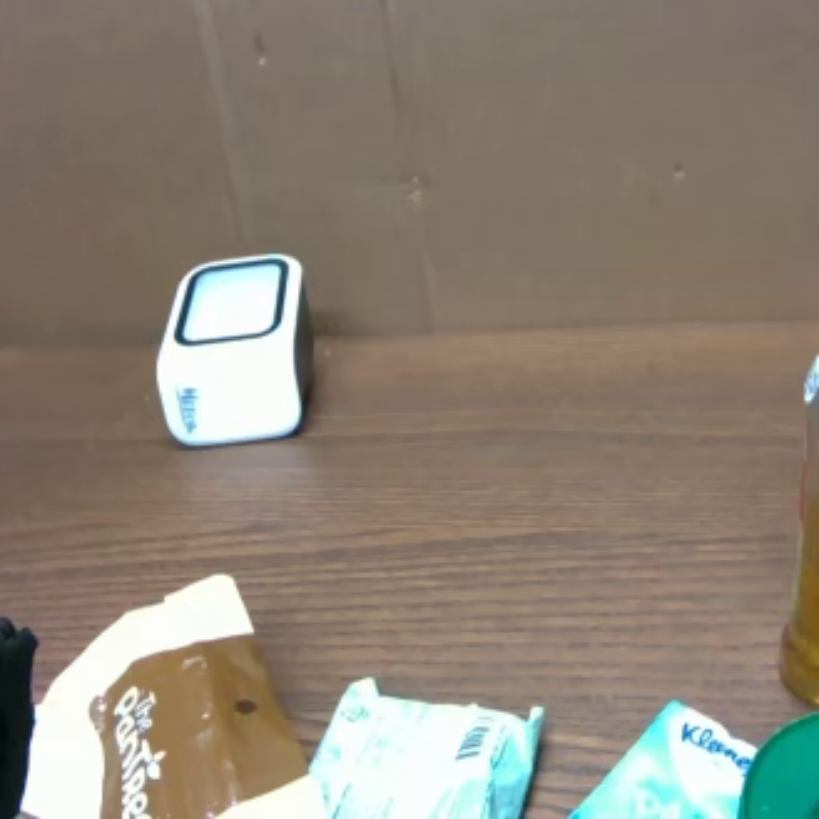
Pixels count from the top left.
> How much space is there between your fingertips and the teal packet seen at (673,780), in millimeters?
189
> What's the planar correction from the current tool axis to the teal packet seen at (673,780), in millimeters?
67 right; 146 down
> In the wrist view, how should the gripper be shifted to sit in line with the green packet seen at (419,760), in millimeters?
12 left; 161 down
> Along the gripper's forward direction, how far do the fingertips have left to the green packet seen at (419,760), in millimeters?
120
